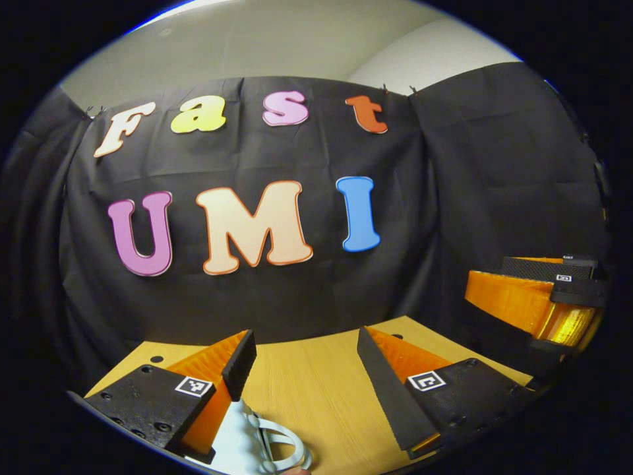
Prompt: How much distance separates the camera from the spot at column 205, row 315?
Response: approximately 0.614 m

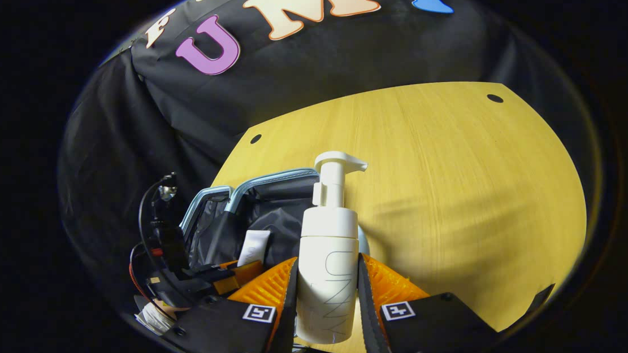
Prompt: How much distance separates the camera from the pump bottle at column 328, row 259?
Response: approximately 0.111 m

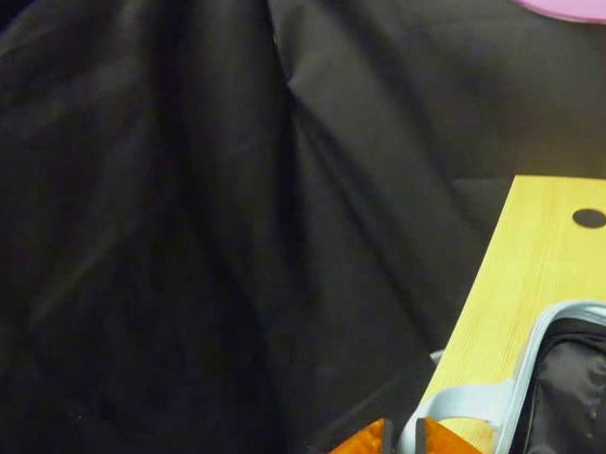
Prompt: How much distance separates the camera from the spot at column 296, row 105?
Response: approximately 0.649 m

